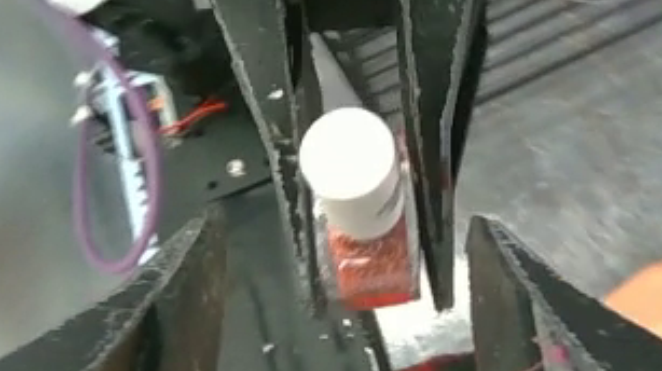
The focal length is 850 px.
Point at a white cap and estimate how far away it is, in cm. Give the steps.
Location: (350, 158)
Edge pixels: (304, 180), (398, 168)
Span in pixels = √((398 - 304)² + (180 - 168)²) = 95 px
Physical span ≈ 1.6 cm
Depth = focal length · physical span / span in pixels = 850 · 1.6 / 95 = 14.3 cm
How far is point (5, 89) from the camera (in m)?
0.637
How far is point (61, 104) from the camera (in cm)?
61.7
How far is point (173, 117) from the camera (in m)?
0.582
